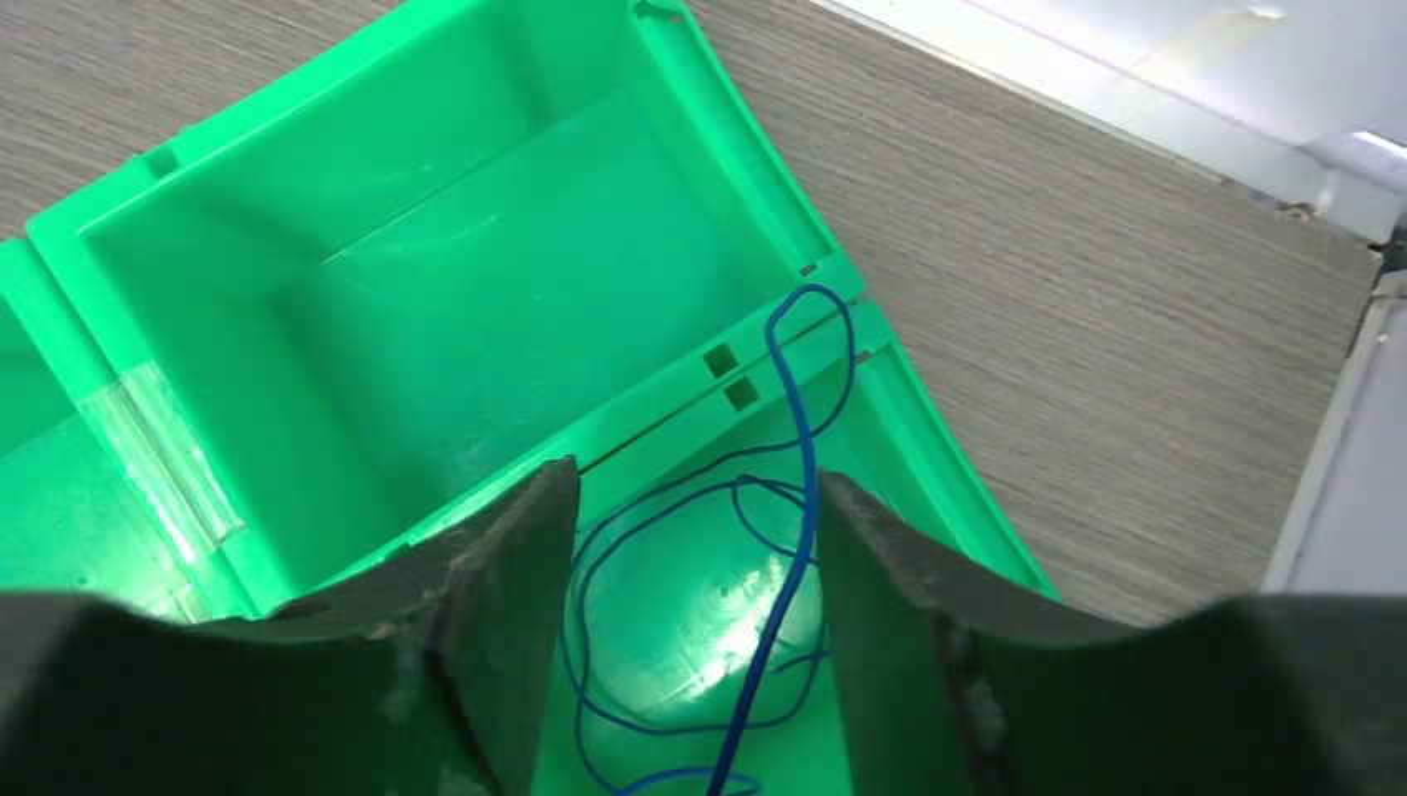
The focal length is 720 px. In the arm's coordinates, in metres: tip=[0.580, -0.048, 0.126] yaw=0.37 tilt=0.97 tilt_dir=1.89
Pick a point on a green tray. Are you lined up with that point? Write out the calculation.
Green tray: at (394, 274)
Where the gripper would land if it went straight down: (678, 472)
Offset right in the image ≈ -0.099 m
Offset up in the image ≈ 0.067 m
Image right, in the arm's axes = (cos(yaw), sin(yaw)) = (cos(0.37), sin(0.37)) = (0.932, 0.362)
Image up, in the arm's axes = (-sin(yaw), cos(yaw)) = (-0.362, 0.932)
Move = offset right × image right + offset up × image up = -0.099 × (0.932, 0.362) + 0.067 × (-0.362, 0.932) = (-0.117, 0.027) m
Goal = tip + move = (0.580, -0.048) + (-0.117, 0.027) = (0.463, -0.021) m
Length of the move = √((-0.117)² + 0.027²) = 0.120 m
Lined up (within 0.02 m)? 0.120 ≥ 0.02, so no
